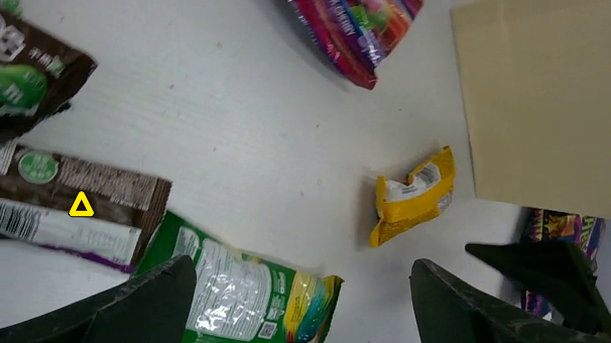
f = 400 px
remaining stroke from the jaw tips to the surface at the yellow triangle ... 61mm.
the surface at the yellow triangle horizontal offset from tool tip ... 123mm to the left.
